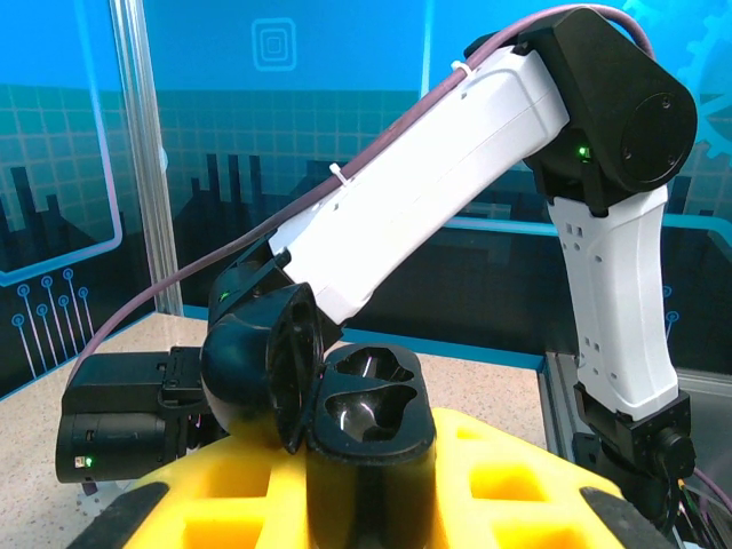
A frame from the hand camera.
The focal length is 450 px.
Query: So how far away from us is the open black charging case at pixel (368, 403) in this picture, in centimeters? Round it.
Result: Depth: 7cm.
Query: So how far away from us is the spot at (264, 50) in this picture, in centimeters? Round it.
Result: 71cm or so.
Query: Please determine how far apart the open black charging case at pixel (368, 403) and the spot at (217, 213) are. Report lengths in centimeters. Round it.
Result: I'd say 82cm.
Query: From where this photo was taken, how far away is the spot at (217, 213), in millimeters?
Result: Somewhere near 831mm.
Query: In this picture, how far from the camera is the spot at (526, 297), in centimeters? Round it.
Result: Roughly 72cm.
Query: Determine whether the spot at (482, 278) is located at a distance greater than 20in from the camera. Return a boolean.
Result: true
